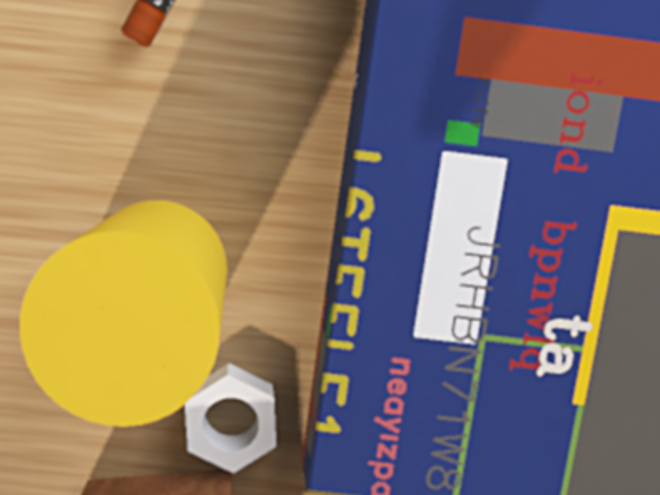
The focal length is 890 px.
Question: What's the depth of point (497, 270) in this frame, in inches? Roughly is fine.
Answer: I'd say 10 in.

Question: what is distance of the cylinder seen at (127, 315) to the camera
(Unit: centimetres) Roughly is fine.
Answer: Depth: 18 cm.

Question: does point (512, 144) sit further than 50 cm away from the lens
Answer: no

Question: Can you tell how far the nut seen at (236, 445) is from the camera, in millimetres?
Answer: Somewhere near 261 mm.

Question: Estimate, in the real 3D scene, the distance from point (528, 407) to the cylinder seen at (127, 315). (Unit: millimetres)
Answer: That's roughly 122 mm.

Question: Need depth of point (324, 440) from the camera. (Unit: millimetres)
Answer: I'd say 245 mm.

